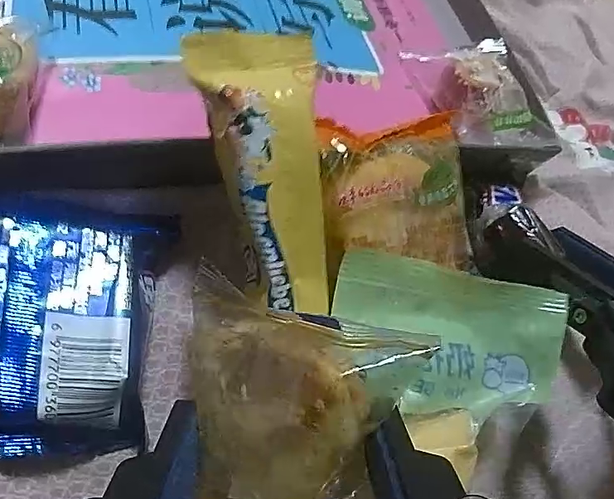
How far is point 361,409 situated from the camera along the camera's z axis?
4.12 inches

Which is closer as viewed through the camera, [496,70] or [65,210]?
[65,210]

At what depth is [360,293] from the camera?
13.7cm

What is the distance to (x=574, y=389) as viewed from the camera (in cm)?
20.1

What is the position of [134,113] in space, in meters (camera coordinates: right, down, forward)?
(-0.058, -0.047, 0.164)

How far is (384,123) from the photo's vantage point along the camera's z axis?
0.714 ft

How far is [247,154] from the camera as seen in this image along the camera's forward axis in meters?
0.117

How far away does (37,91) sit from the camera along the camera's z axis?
5.91 inches

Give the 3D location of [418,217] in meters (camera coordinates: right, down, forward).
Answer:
(0.031, -0.009, 0.141)

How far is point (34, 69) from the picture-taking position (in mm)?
129

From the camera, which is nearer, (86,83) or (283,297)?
(283,297)

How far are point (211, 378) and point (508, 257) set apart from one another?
12.2 centimetres

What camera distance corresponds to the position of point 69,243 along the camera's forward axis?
0.389ft

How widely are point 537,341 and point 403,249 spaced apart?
5.3 centimetres

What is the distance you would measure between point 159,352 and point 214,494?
47mm

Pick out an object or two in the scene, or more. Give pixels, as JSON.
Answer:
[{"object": "clear-wrapped crumbly snack", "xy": [279, 420]}]

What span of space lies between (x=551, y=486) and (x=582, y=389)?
5.1 cm

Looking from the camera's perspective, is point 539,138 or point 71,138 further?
point 539,138
